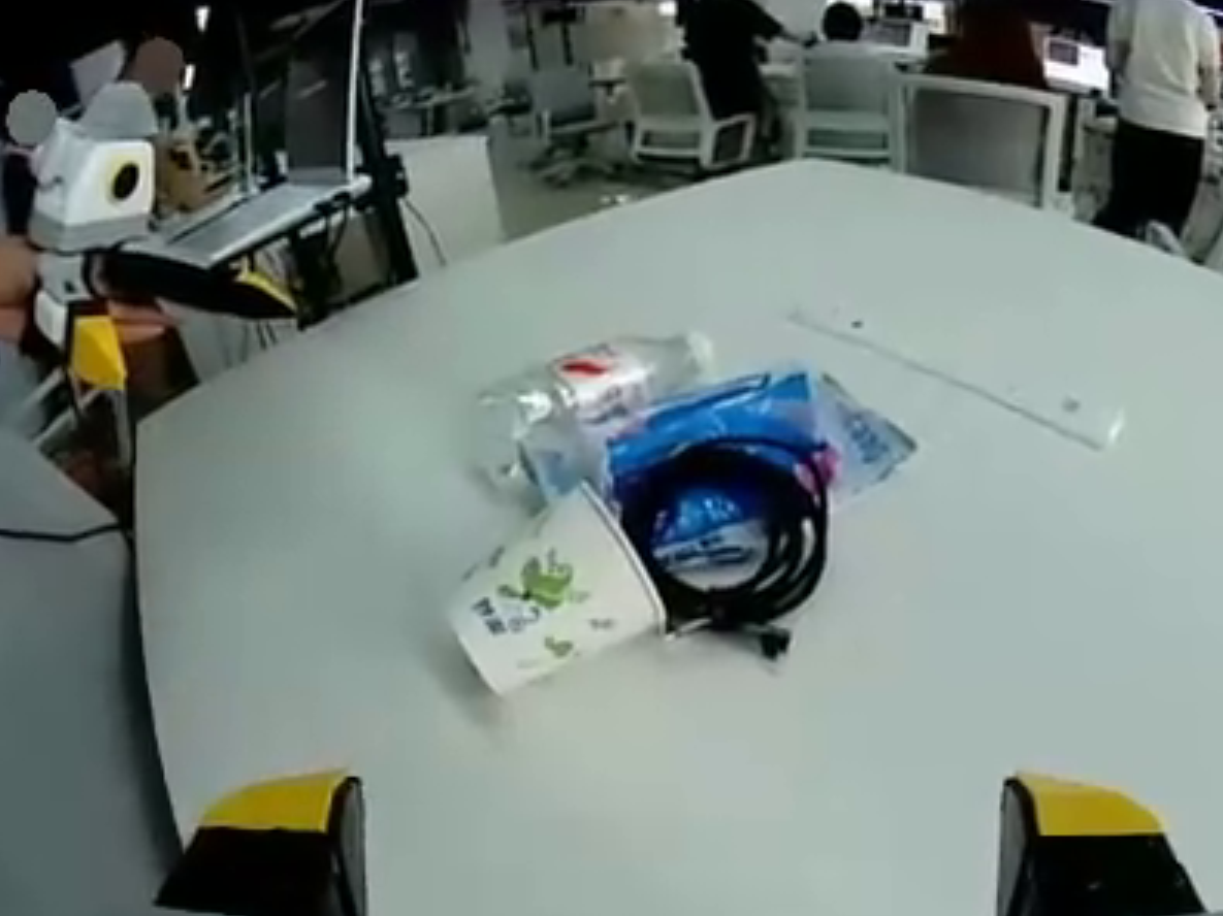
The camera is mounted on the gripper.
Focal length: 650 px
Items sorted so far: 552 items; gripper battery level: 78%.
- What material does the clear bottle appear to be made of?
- Transparent plastic
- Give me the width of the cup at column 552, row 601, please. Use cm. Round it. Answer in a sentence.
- The span of the cup at column 552, row 601 from edge to edge is 6 centimetres.
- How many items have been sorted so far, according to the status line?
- 552 items
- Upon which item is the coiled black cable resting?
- The blue packet
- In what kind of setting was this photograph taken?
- The photograph appears to have been taken in an office or laboratory workspace with chairs, computers and people in the background.
